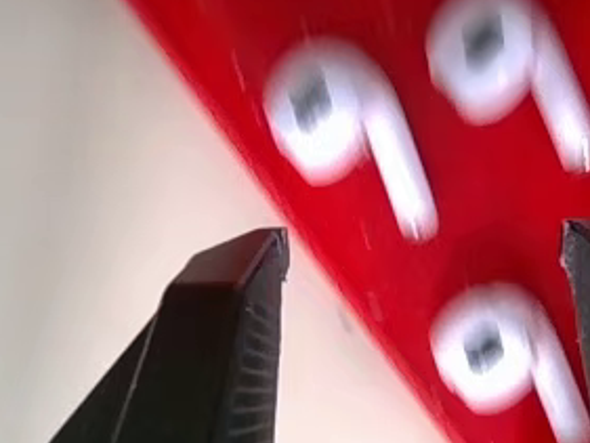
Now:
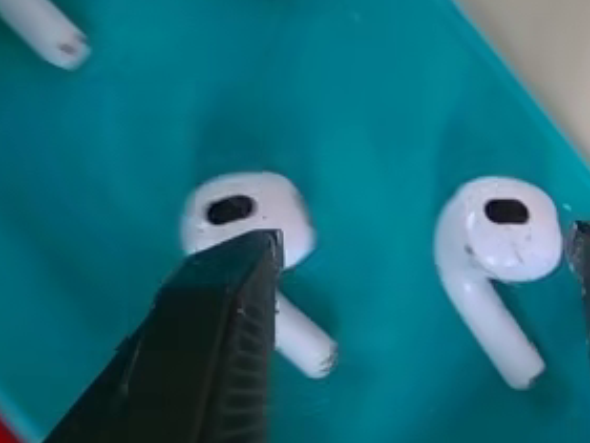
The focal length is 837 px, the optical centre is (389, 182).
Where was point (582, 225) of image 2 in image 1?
on the gripper
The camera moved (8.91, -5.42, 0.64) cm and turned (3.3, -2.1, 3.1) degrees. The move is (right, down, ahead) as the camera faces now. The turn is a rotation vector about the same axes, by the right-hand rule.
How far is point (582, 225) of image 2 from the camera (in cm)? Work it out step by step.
In image 1: it moves with the camera, so can't triangulate
Estimated depth ~ 10.3 cm
